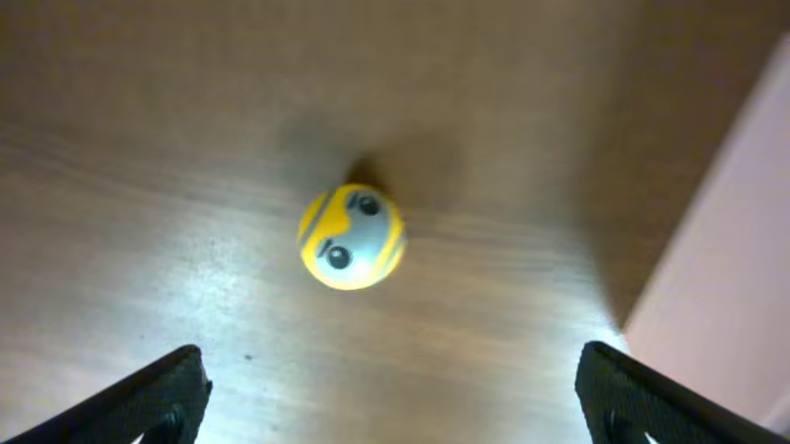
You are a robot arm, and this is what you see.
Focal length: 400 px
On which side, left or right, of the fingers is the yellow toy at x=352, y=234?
Left.
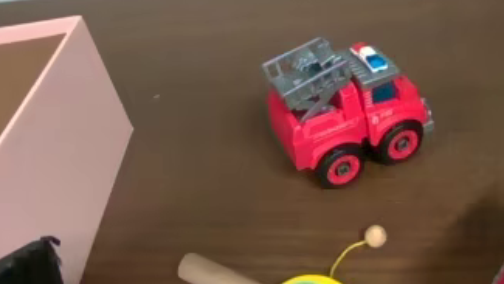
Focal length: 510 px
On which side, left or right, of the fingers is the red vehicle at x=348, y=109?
Right.
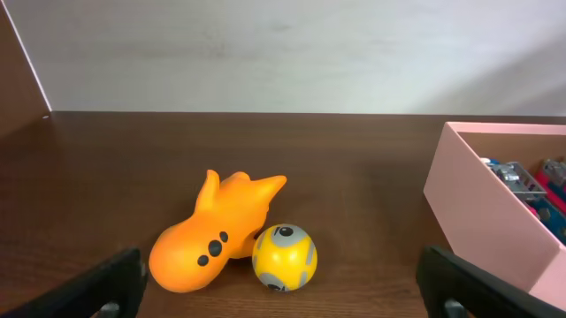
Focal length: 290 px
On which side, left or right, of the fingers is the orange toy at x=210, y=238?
Left.
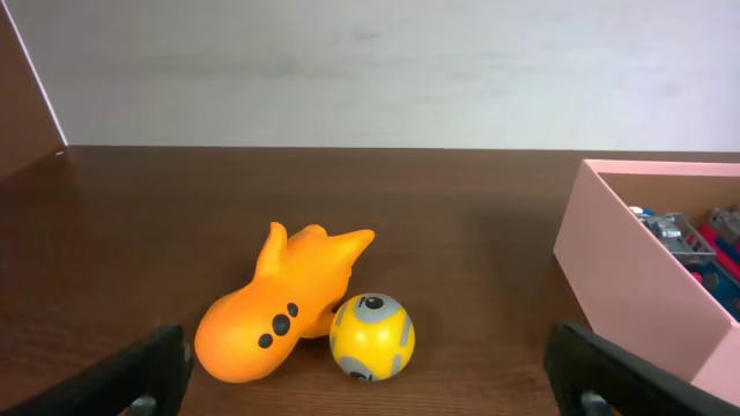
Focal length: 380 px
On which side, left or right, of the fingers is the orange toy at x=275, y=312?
Left.
